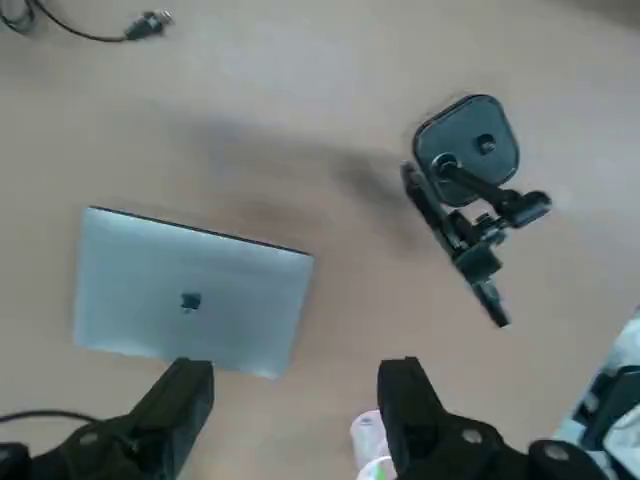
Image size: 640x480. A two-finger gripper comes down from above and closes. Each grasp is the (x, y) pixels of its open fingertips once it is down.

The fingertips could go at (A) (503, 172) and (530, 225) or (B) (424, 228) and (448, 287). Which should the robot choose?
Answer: A

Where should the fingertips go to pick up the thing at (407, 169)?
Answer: [[445, 286], [502, 254]]

